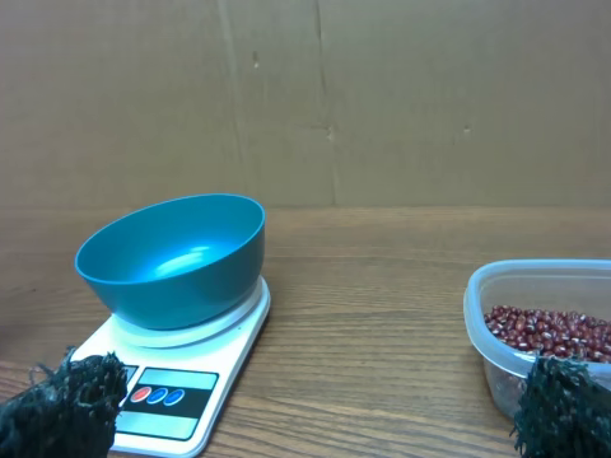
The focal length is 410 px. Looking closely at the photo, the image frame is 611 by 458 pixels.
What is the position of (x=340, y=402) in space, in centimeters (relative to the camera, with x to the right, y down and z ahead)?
(2.7, 13.1, 31.1)

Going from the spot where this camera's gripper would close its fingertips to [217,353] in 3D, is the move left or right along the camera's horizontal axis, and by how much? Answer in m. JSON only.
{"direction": "left", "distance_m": 0.078}

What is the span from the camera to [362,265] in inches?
19.05

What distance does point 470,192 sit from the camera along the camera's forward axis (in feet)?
1.909

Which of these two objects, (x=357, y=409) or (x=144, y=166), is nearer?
(x=357, y=409)

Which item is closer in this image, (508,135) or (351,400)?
(351,400)

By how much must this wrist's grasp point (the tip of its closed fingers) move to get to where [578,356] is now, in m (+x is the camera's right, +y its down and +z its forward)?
(0.169, 0.047, 0.157)

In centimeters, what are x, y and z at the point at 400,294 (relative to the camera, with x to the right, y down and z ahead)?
(9.8, 6.8, 42.2)

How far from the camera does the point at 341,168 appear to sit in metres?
0.624

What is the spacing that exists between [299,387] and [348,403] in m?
0.043

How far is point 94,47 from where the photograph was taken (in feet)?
2.163

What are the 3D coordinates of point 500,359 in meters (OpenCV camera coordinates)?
(0.117, 0.078, 0.240)

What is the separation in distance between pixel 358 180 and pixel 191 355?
0.373 metres

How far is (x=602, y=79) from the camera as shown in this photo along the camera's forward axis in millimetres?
477

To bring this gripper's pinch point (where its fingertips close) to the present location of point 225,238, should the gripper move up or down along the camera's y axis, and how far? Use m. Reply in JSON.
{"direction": "up", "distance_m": 0.024}

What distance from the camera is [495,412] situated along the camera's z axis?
283 mm

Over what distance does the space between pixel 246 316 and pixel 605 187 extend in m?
0.495

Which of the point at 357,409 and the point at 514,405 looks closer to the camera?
the point at 514,405

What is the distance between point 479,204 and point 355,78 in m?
0.251

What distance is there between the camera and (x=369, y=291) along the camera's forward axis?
0.434 metres

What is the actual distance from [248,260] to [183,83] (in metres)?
0.408

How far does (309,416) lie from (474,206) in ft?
1.331

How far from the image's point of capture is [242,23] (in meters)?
0.578

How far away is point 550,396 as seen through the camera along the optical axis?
0.274 feet

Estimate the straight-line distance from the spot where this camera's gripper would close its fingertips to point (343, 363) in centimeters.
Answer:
26.6

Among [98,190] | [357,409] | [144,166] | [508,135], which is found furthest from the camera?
[98,190]

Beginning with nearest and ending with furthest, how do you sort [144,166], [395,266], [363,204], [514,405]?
[514,405] → [395,266] → [363,204] → [144,166]
